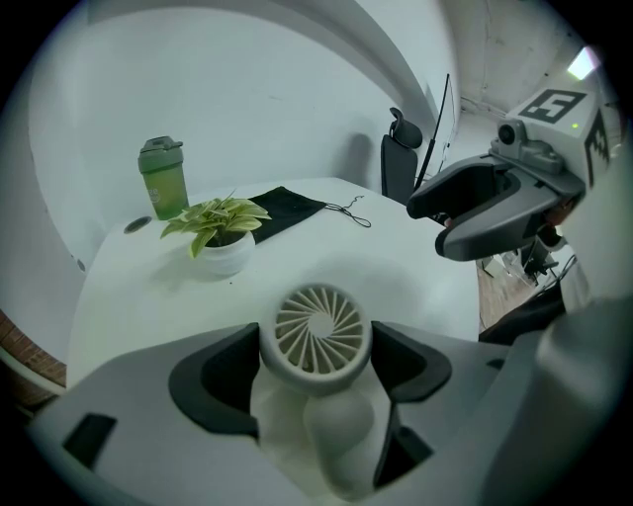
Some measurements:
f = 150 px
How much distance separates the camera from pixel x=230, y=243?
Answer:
Approximately 12.9 cm.
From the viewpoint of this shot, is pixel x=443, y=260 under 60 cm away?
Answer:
Yes.
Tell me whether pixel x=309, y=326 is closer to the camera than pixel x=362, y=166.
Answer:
Yes.
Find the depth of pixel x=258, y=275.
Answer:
Approximately 15.9 cm.
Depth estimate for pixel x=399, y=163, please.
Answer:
Approximately 62.3 cm.
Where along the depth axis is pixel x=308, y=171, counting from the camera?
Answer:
Approximately 62.0 cm.
